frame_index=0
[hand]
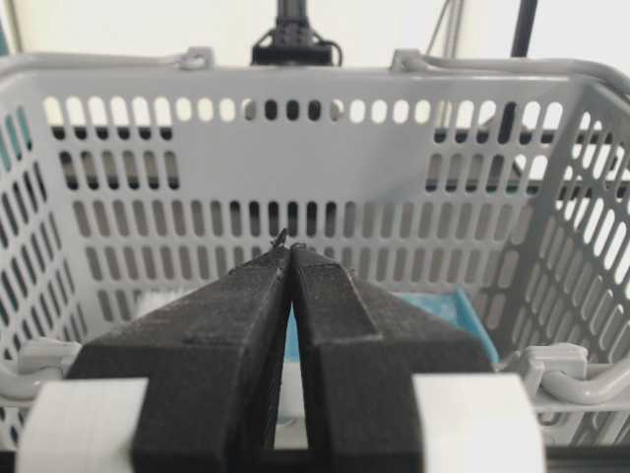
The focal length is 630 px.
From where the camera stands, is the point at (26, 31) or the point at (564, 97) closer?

The point at (564, 97), it seems.

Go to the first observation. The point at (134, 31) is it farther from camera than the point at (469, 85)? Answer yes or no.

Yes

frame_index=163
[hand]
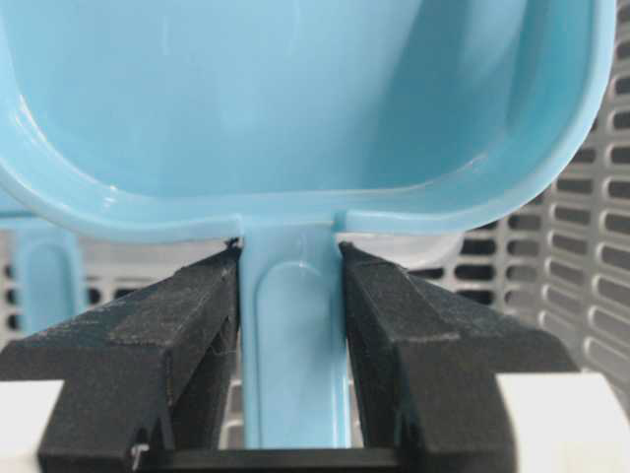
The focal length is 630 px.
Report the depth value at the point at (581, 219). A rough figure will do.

Roughly 297 mm from the viewpoint.

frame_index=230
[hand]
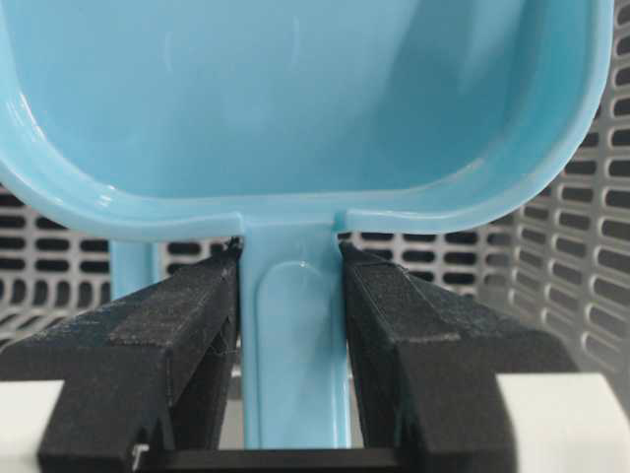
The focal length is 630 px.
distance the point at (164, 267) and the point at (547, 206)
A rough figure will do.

Somewhere around 243 mm.

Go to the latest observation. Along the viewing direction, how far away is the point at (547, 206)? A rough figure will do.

373 mm from the camera.

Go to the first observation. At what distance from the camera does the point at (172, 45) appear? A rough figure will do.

About 1052 mm from the camera.

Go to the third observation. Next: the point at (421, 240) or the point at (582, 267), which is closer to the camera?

The point at (582, 267), by the look of it.

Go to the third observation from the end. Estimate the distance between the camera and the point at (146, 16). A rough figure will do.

Around 1026 mm.

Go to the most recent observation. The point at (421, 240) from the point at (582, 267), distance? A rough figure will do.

110 mm

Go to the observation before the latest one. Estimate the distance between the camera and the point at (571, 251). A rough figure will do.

It's 305 mm away.

